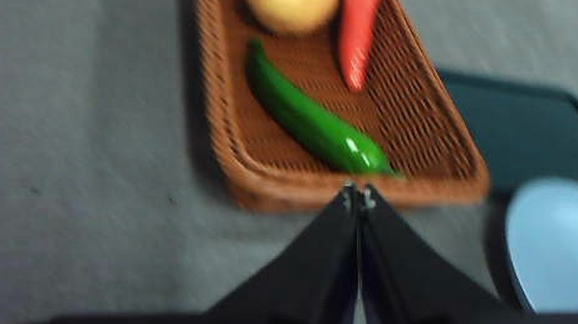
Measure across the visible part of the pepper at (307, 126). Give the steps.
Actual size ≈ 3.0 cm
Edges: (296, 140), (324, 107)
Size in the image = √((324 − 296)² + (140 − 107)²) = 43 px
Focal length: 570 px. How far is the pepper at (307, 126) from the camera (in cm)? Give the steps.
Distance from the camera = focal length × actual size / size in the image = 570 × 3.0 / 43 = 39.8 cm
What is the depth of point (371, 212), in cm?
11.3
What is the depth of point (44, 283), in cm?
28.3
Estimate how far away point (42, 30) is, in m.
0.399
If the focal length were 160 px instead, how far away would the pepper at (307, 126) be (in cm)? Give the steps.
Distance from the camera = focal length × actual size / size in the image = 160 × 3.0 / 43 = 11.2 cm
